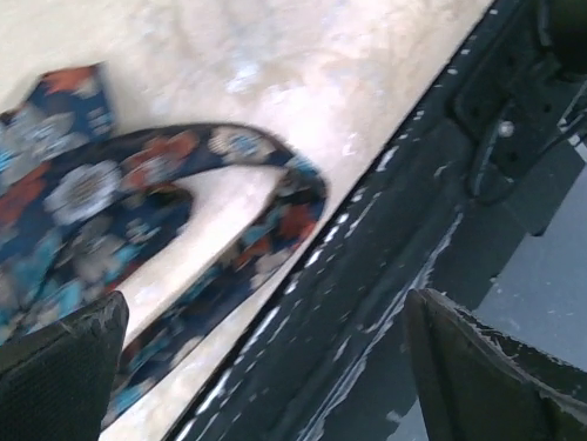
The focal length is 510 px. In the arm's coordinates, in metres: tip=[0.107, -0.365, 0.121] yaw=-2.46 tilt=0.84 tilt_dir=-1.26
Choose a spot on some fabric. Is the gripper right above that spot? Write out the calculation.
Fabric: at (63, 208)
Going straight down, the gripper lands at: (199, 253)
Gap right in the picture ~ -0.059 m
Gap up in the picture ~ 0.024 m
Picture right, in the arm's axes = (cos(yaw), sin(yaw)) = (cos(-2.46), sin(-2.46)) = (-0.777, -0.630)
Picture up, in the arm's axes = (-sin(yaw), cos(yaw)) = (0.630, -0.777)
Move = gap right * picture right + gap up * picture up = -0.059 * (-0.777, -0.630) + 0.024 * (0.630, -0.777) = (0.061, 0.019) m
New position = tip + move = (0.107, -0.365) + (0.061, 0.019) = (0.168, -0.346) m
Length of the move = sqrt(0.061**2 + 0.019**2) = 0.064 m
Lined up (within 0.02 m)? 0.064 >= 0.02, so no
